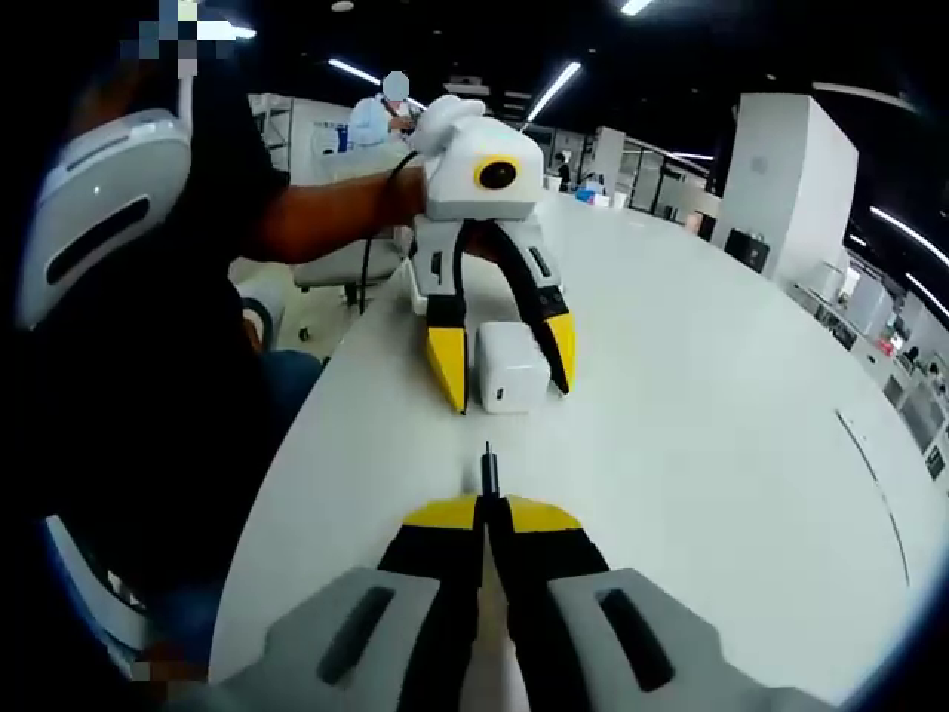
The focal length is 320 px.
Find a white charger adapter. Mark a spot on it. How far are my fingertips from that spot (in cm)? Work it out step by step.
Where the fingertips would meet: pixel (515, 493), depth ~ 12.8 cm
White charger adapter: pixel (512, 364), depth ~ 16.9 cm
Forward = object depth - fingertip depth = 16.9 - 12.8 = 4.1 cm
Right of the fingertips ~ 0.1 cm
Down from the fingertips ~ -5.6 cm
Distance = sqrt(forward**2 + right**2 + down**2) = sqrt(4.1**2 + 0.1**2 + (-5.6)**2) = 6.9 cm
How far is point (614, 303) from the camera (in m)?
0.351
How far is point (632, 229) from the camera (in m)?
0.874
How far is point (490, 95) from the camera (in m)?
4.544
